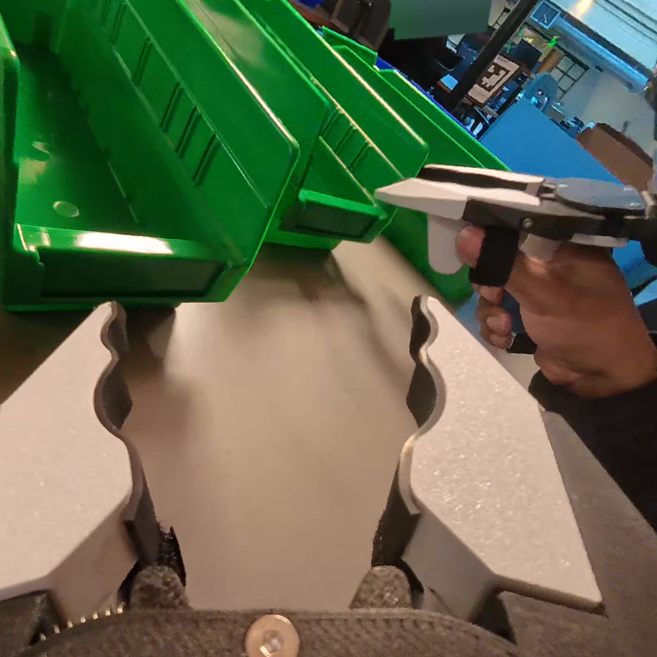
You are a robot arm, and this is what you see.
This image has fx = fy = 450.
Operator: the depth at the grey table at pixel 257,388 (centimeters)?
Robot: About 22.3cm.
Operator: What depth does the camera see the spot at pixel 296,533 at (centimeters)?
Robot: About 18.3cm.
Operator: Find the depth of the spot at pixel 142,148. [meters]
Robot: About 0.246m.
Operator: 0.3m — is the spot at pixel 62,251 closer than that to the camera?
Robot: Yes.
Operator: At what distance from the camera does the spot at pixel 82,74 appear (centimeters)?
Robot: About 29.7cm.
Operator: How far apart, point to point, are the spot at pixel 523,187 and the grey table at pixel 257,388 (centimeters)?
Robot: About 23.9cm.
